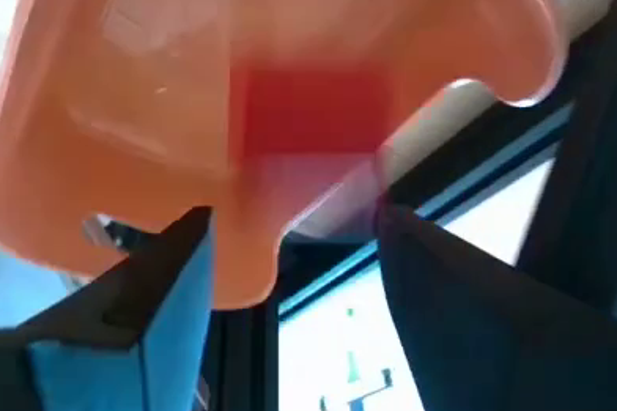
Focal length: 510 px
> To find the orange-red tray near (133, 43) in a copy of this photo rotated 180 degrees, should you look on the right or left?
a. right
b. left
a
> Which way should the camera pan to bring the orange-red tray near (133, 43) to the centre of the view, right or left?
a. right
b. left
b
